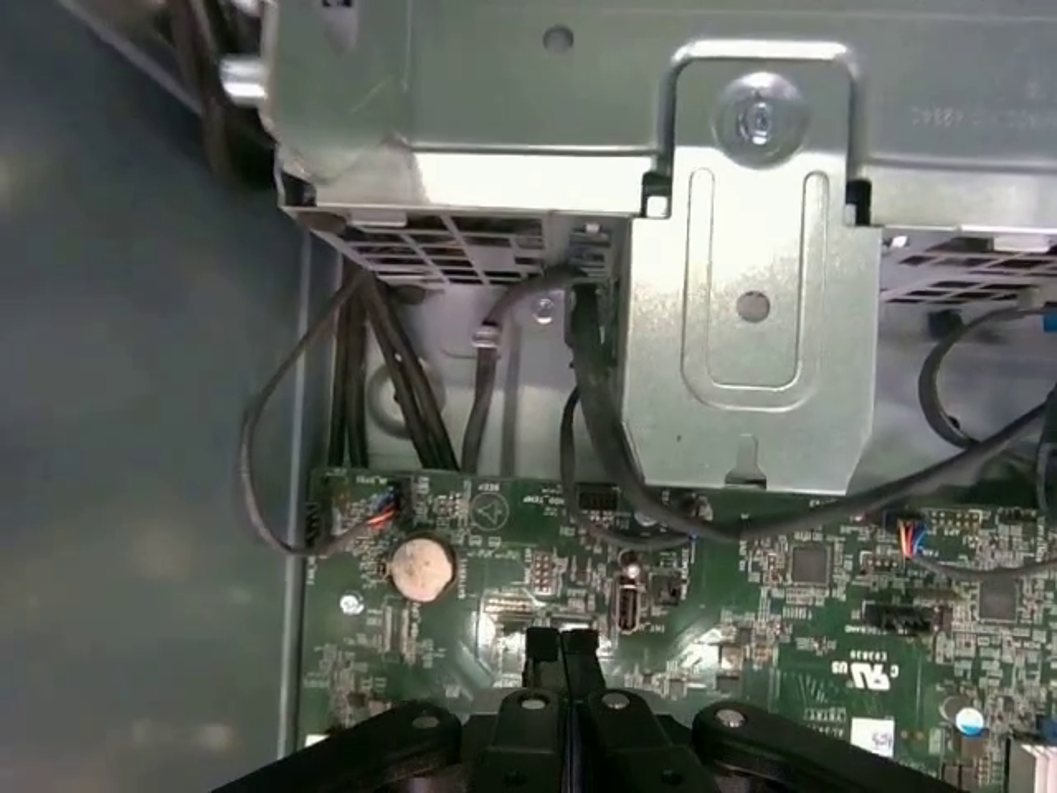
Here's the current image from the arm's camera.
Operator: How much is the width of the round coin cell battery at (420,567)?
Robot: 2.0 cm
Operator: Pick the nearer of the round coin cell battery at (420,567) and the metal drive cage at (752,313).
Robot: The metal drive cage
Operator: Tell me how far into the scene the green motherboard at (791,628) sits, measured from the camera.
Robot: 20.6 cm
